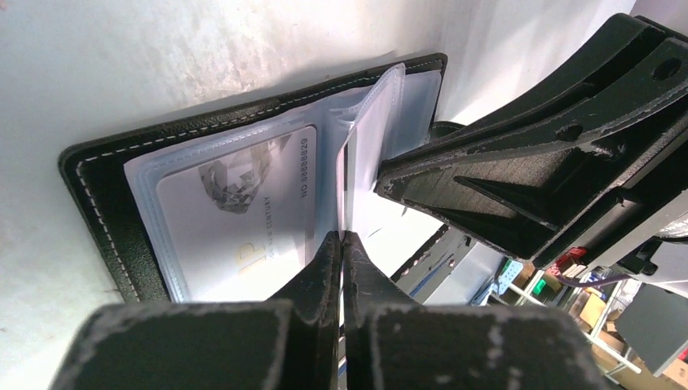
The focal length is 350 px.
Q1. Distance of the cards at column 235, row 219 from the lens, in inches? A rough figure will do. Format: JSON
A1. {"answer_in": 5}

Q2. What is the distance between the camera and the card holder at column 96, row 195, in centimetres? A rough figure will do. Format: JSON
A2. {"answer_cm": 9}

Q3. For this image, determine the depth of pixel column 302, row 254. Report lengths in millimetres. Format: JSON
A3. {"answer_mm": 163}

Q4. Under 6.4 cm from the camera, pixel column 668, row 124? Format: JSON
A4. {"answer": false}

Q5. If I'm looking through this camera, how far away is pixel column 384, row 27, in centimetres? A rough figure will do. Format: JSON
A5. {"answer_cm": 13}

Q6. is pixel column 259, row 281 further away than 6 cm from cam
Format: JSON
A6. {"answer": true}

